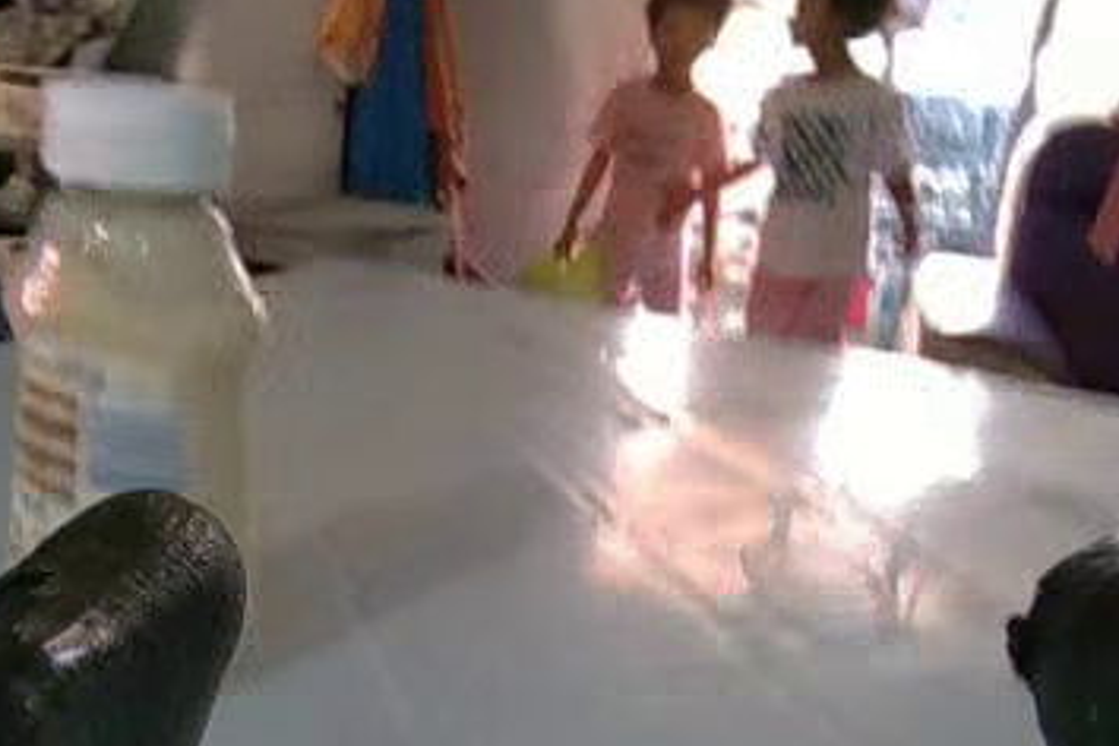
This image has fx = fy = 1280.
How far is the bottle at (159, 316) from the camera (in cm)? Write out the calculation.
Actual size ~ 5.6 cm
Edges: (11, 316), (267, 316)
Size in the image = 267 - 11 = 256 px
Distance = focal length * actual size / size in the image = 1280 * 5.6 / 256 = 28.0 cm
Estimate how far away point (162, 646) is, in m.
0.086
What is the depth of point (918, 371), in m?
0.778
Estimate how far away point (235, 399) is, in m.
0.289
